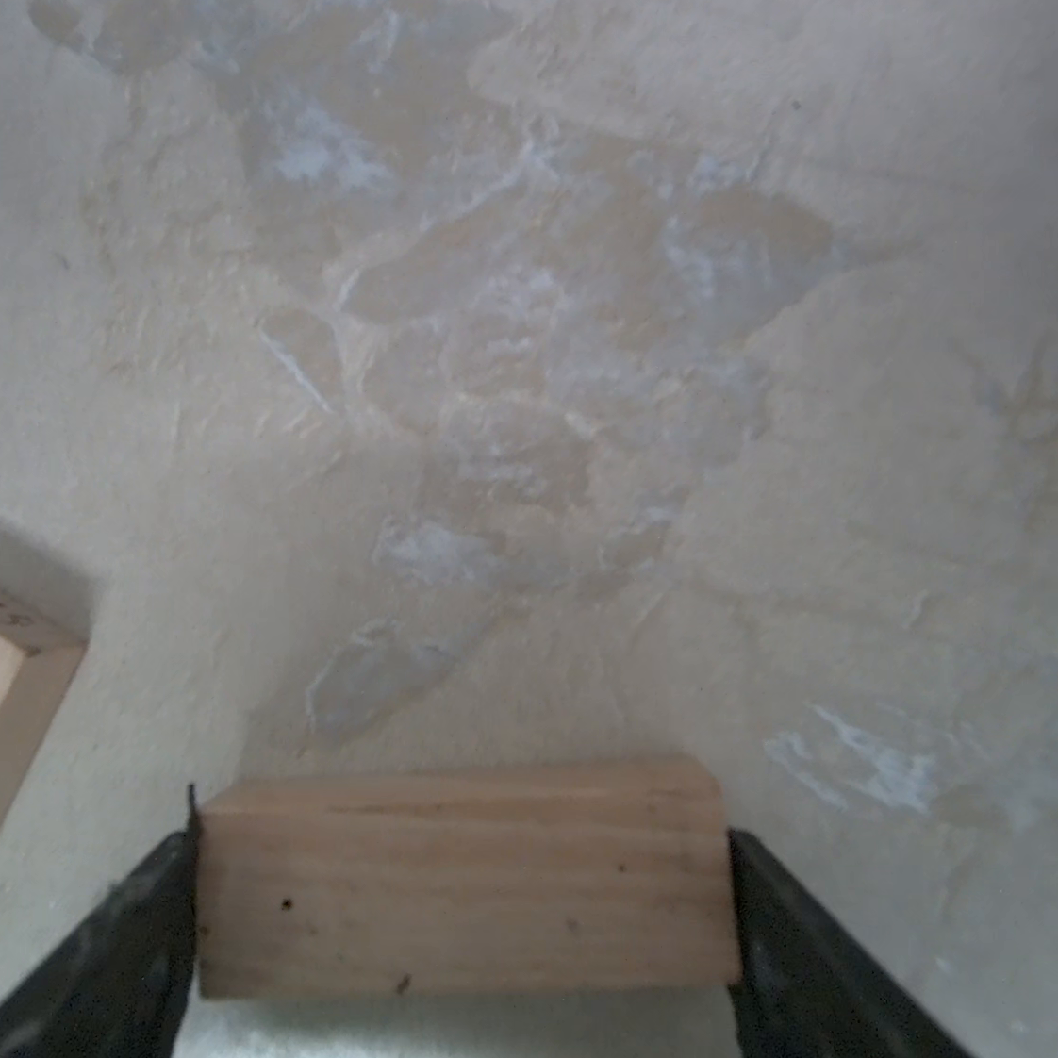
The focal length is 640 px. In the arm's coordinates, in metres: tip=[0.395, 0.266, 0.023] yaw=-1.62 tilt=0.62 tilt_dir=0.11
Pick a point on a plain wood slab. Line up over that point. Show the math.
Plain wood slab: pixel (463, 900)
Spot straight below the gripper: (453, 882)
Offset right in the picture ~ 0.002 m
Offset up in the picture ~ 0.000 m
Picture right, in the arm's axes = (cos(yaw), sin(yaw)) = (cos(-1.62), sin(-1.62)) = (-0.049, -0.999)
Picture up, in the arm's axes = (-sin(yaw), cos(yaw)) = (0.999, -0.049)
Move = offset right * picture right + offset up * picture up = 0.002 * (-0.049, -0.999) + 0.000 * (0.999, -0.049) = (0.000, -0.002) m
New position = tip + move = (0.395, 0.266) + (0.000, -0.002) = (0.395, 0.264) m
Distance to move = sqrt(0.000**2 + (-0.002)**2) = 0.002 m
Lined up before moving (within 0.02 m)? 0.002 < 0.02, so yes
